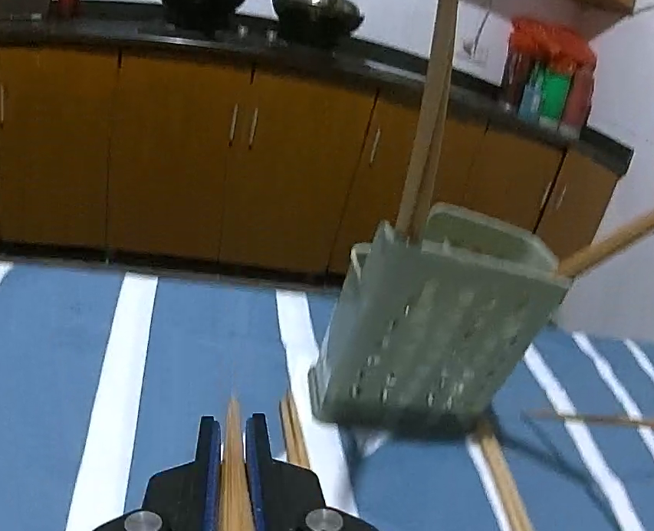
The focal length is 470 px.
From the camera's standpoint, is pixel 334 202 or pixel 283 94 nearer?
pixel 283 94

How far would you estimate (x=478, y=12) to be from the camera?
1.846 metres

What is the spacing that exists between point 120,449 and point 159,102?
1212mm

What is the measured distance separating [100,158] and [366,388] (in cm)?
126.9

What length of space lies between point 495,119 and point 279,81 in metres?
0.746

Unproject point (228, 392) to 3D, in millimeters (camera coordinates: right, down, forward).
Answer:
(-65, 85, 305)

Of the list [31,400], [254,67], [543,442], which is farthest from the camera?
[254,67]

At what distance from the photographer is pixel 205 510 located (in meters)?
0.076

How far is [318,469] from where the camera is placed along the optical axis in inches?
10.70

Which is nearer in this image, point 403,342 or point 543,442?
point 403,342

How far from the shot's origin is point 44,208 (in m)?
1.301

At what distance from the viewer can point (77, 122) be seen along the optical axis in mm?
1203

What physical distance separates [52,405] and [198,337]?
12.4cm

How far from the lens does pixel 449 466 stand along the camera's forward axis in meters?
0.305

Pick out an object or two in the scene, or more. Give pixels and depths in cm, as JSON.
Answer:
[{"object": "green perforated utensil basket", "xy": [427, 335], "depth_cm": 27.8}]

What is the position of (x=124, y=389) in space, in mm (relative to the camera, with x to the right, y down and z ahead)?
(-128, 79, 275)

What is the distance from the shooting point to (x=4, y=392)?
0.774 ft

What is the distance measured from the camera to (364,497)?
0.861 ft
